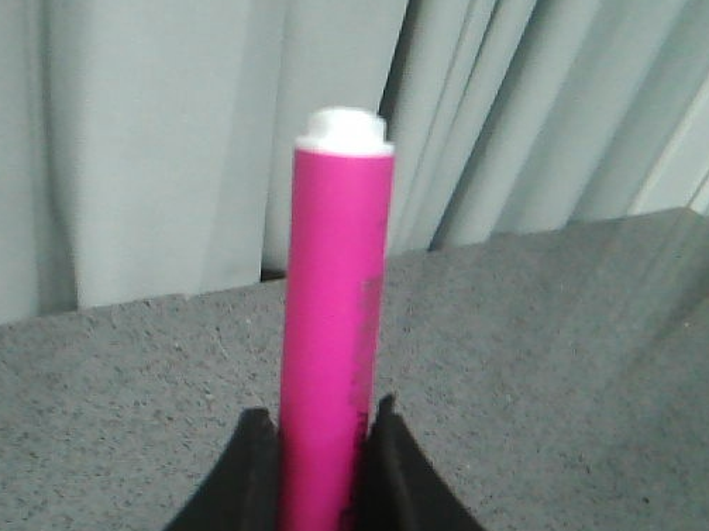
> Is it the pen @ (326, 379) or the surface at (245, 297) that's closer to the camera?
The pen @ (326, 379)
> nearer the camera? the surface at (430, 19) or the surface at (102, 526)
The surface at (102, 526)
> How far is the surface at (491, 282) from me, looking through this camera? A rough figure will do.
23 in
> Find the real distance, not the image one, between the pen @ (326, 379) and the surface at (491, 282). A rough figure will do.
20 in
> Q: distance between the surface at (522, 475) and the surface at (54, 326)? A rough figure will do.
11 in
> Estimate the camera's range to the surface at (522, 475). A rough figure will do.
16 in
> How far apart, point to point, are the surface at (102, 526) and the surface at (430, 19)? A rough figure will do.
14 in
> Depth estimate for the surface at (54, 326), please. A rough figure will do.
15 in
